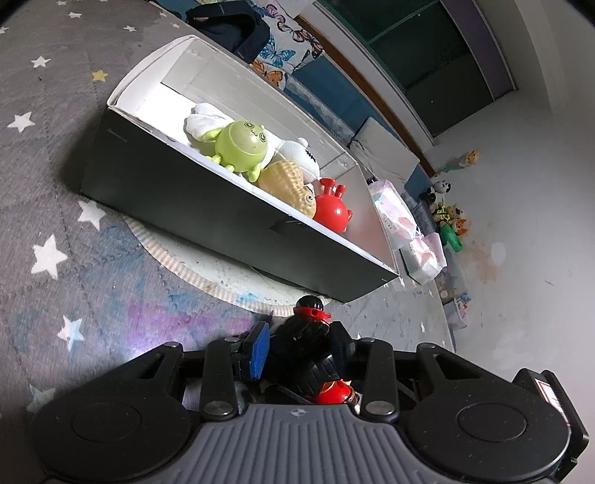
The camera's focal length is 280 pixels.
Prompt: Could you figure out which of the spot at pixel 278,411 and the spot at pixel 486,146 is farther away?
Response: The spot at pixel 486,146.

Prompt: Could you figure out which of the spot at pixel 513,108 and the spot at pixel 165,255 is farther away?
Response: The spot at pixel 513,108.

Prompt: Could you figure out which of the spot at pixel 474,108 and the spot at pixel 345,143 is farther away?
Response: The spot at pixel 474,108.

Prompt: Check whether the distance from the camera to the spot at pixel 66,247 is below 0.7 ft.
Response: Yes.

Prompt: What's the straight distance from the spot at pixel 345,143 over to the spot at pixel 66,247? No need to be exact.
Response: 7 ft.

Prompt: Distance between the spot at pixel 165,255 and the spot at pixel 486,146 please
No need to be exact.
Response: 10 ft.

